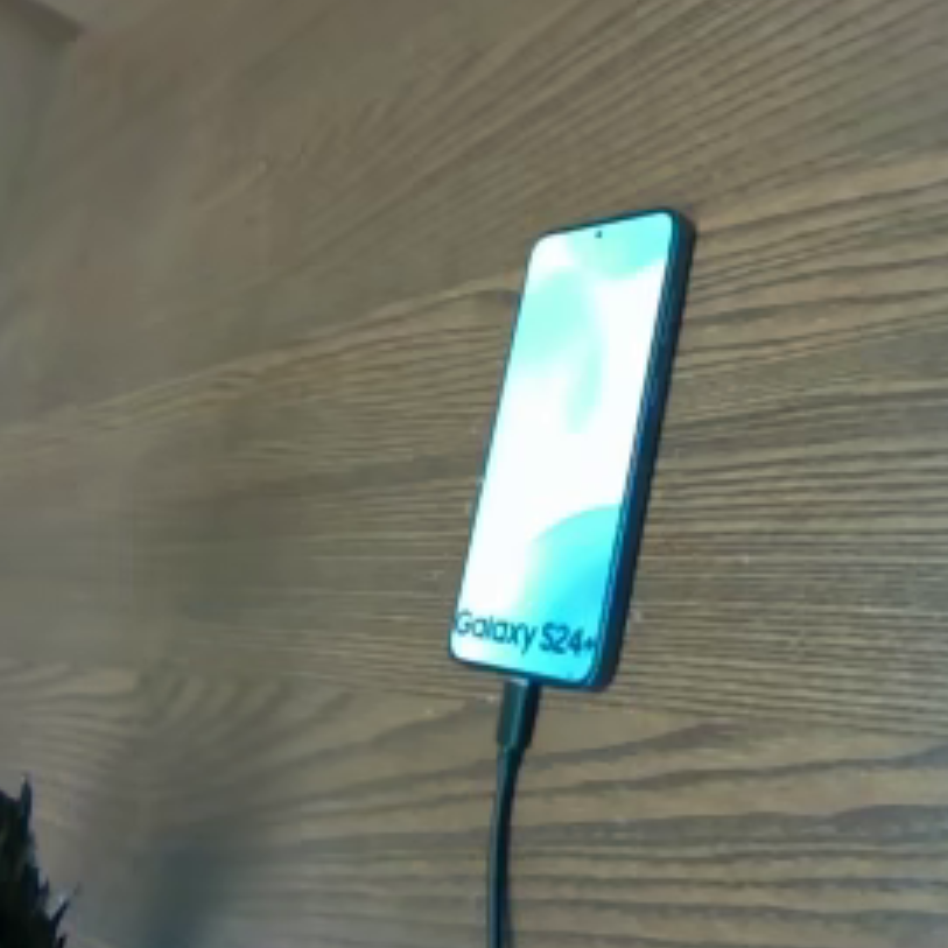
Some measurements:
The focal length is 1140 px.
Q1. The phone: how long? In millimeters, please.
A1. 156 mm

Q2. I want to know how far the phone is from the camera. In millimeters, please.
A2. 365 mm

